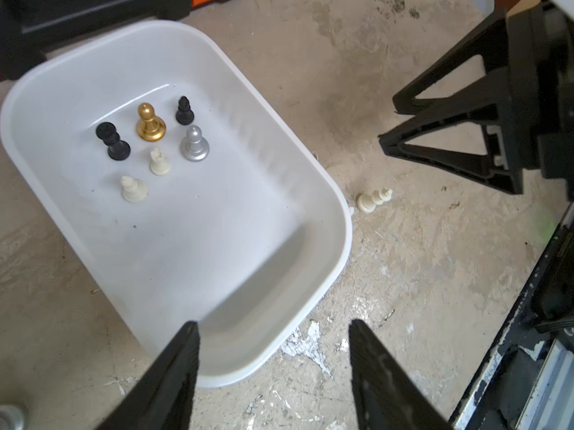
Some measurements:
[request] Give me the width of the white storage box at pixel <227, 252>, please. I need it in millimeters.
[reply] About 162 mm.
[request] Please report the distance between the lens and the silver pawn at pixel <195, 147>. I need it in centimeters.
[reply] The camera is 25.3 cm from the silver pawn at pixel <195, 147>.
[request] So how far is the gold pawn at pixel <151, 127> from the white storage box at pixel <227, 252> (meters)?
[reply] Close to 0.127 m.
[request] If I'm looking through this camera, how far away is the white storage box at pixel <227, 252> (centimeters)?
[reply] The white storage box at pixel <227, 252> sits about 24.4 cm away.
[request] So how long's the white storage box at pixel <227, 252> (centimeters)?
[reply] It's 24.5 cm long.
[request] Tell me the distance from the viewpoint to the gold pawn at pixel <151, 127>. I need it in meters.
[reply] 0.249 m or so.
